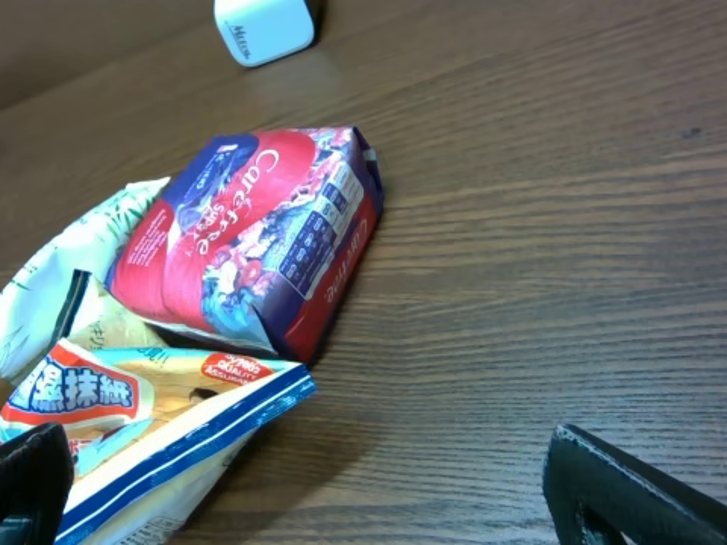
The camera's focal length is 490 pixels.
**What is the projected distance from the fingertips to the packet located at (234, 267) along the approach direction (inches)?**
5.5 in

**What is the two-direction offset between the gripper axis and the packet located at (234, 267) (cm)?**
3.4 cm left, 2.4 cm down

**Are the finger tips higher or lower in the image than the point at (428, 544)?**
higher

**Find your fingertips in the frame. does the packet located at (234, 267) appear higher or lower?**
higher

